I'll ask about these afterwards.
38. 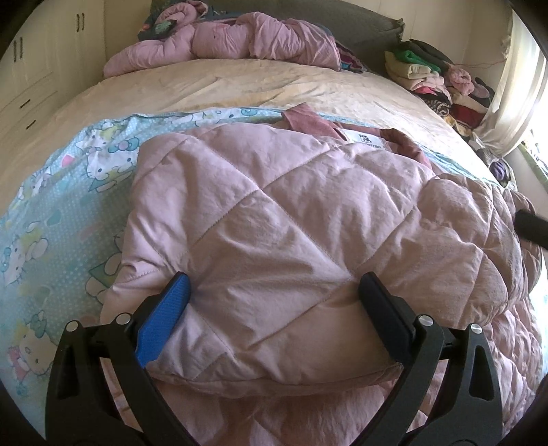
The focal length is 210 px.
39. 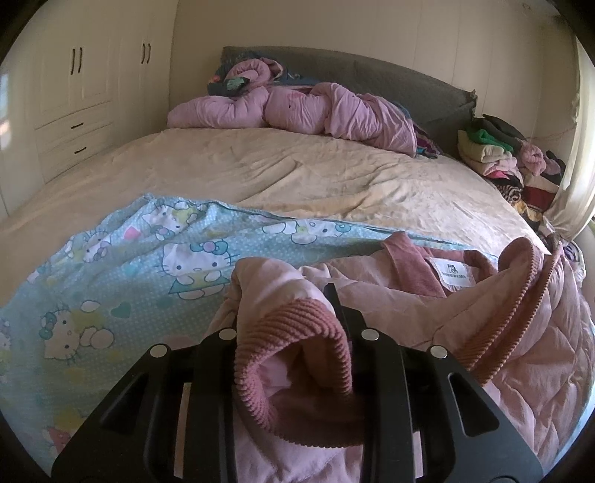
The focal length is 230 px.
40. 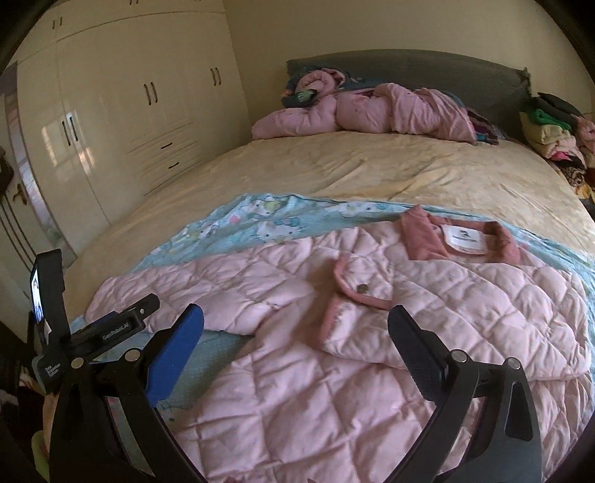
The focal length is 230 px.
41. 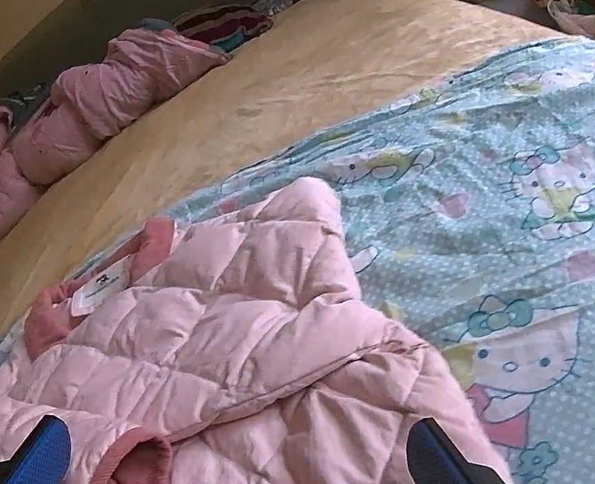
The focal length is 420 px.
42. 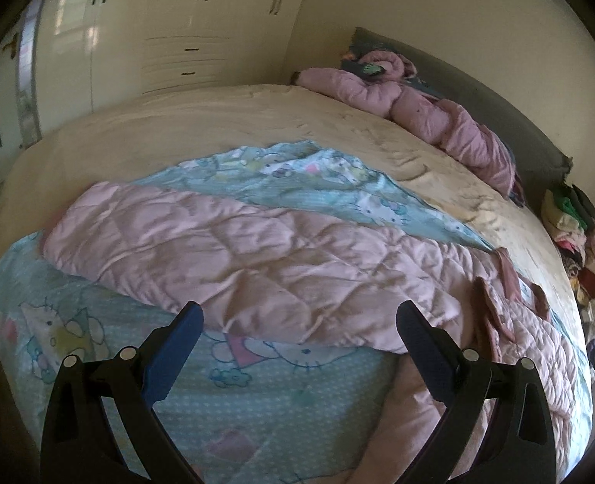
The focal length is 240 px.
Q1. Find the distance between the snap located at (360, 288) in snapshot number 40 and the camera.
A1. It's roughly 26.1 centimetres from the lens.

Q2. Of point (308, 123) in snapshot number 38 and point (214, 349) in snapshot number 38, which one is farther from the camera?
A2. Point (308, 123) in snapshot number 38, it's more distant.

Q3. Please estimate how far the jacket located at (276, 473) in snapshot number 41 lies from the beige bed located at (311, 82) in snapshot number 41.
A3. I'd say 65.1 centimetres.

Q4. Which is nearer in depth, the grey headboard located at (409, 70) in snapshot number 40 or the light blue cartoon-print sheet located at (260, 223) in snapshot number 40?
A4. The light blue cartoon-print sheet is in front.

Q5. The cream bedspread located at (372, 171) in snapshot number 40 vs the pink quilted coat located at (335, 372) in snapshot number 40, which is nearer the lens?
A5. The pink quilted coat is nearer the lens.

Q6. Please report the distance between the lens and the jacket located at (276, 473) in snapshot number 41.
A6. Its depth is about 20.1 centimetres.

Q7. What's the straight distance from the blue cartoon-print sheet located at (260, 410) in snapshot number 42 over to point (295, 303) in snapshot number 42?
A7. I'd say 8.9 centimetres.

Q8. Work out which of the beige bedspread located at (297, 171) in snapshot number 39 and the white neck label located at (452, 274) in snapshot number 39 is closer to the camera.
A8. That would be the white neck label.

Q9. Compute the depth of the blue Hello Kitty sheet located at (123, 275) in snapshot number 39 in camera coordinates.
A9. I'd estimate 24.1 centimetres.

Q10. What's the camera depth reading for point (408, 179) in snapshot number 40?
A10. The depth is 58.3 centimetres.

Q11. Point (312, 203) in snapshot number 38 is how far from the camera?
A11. I'd say 11.6 centimetres.

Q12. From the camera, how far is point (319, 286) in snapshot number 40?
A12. Estimated at 30.4 centimetres.

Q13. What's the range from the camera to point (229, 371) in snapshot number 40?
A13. 22.0 centimetres from the camera.

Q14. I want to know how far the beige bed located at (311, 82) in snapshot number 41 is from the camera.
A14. That's 70.8 centimetres.

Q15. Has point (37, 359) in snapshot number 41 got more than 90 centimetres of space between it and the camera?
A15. no

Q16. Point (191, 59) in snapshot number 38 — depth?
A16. Estimated at 85.1 centimetres.

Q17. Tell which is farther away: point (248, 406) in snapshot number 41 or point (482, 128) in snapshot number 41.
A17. Point (482, 128) in snapshot number 41 is the more distant one.

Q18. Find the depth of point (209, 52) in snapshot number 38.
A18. Roughly 82.2 centimetres from the viewpoint.

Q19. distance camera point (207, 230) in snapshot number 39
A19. 33.7 centimetres from the camera.

